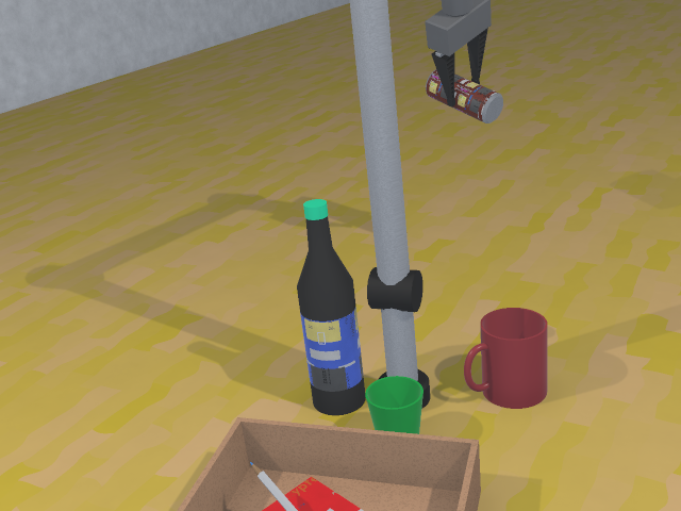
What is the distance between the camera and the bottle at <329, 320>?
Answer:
104.1 cm
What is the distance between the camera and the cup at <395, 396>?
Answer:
103.9 cm
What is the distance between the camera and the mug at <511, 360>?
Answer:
104.5 cm
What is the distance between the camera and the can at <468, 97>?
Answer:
131.4 cm
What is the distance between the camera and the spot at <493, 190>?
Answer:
184.0 cm
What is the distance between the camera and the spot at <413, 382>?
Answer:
102.0 cm
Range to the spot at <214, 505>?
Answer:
92.0 cm
